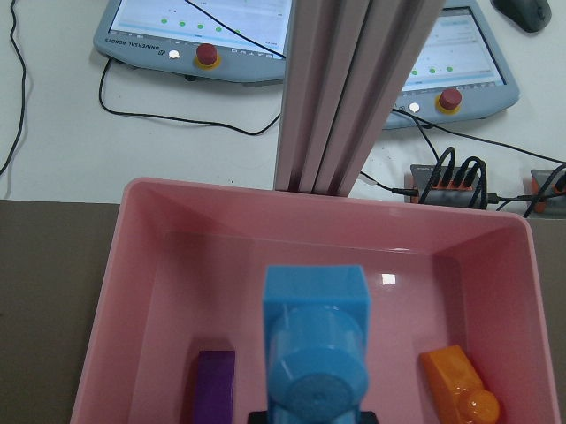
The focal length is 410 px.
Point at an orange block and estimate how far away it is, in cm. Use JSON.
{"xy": [462, 401], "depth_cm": 33.0}
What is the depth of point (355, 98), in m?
0.225
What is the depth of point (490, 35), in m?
0.665
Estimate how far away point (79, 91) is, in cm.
61.2
